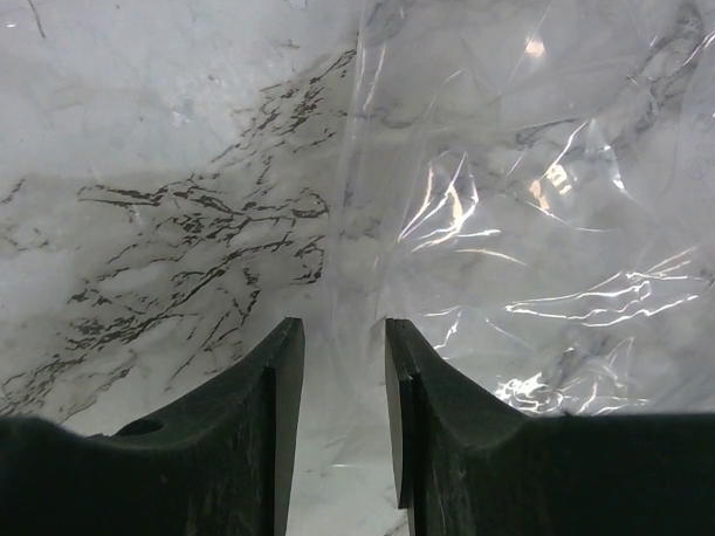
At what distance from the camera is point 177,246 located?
0.502 feet

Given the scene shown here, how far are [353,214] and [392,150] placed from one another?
1.00 inches

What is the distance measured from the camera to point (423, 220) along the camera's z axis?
18.0cm

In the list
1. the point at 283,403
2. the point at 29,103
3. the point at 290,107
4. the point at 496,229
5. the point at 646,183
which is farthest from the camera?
the point at 646,183

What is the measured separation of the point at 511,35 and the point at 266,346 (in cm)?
14.0

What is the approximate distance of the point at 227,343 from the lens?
0.538ft

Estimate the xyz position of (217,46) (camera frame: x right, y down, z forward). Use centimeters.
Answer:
(-4.0, -6.4, 14.6)

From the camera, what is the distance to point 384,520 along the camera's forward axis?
0.656 feet

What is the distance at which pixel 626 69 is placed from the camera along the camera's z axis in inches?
7.85

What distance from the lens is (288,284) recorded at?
0.168 m

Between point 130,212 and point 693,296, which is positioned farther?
point 693,296

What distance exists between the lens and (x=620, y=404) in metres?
0.236

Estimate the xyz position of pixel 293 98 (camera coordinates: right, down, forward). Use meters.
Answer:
(-0.020, -0.052, 0.156)

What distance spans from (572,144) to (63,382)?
0.641 feet

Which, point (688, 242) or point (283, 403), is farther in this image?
point (688, 242)

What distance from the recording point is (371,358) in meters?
0.184

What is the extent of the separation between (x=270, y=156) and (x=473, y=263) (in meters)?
0.085

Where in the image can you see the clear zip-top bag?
[570,217]
